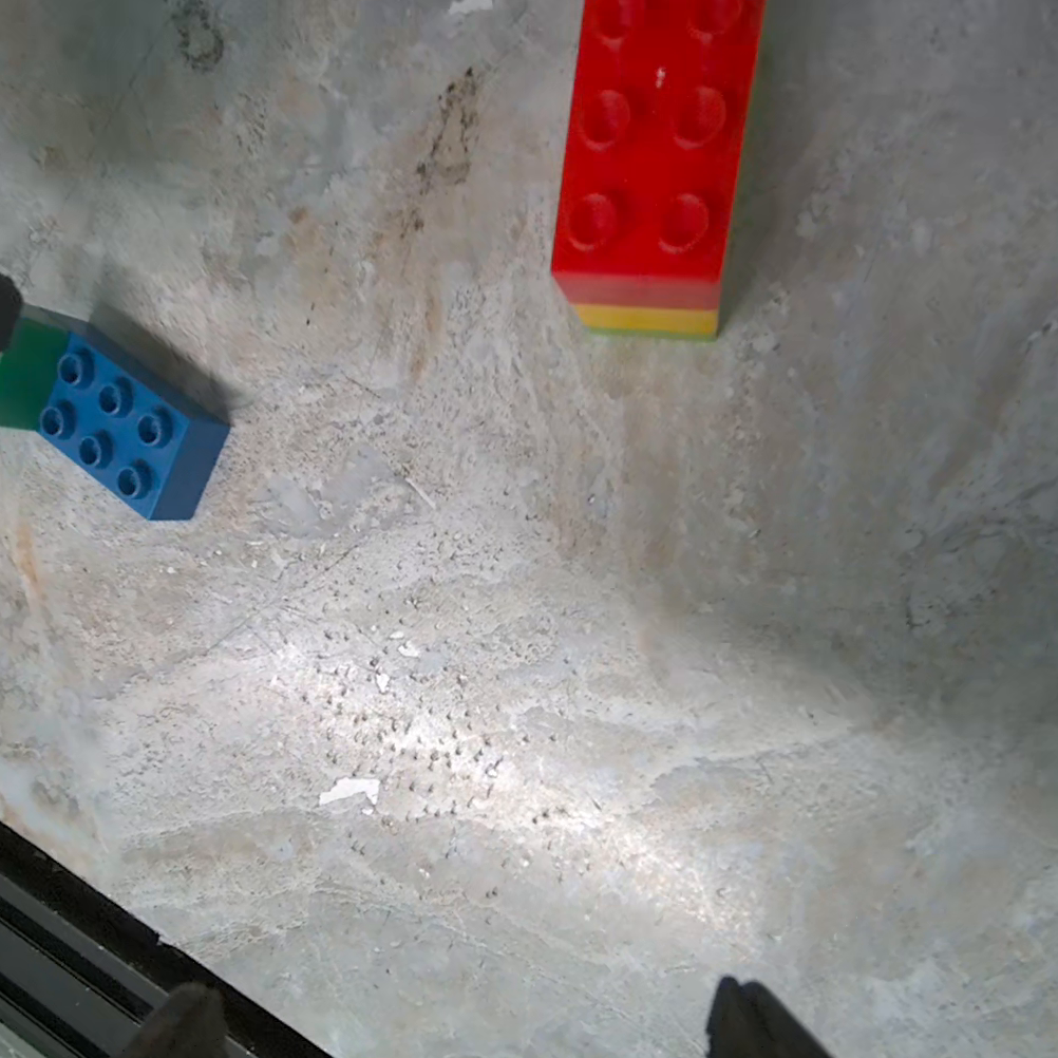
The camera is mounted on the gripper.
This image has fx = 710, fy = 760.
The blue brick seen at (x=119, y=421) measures 1.3 inches across.
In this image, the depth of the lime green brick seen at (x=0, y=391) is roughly 7.7 inches.
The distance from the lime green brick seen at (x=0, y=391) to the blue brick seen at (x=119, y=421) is 1.2 inches.
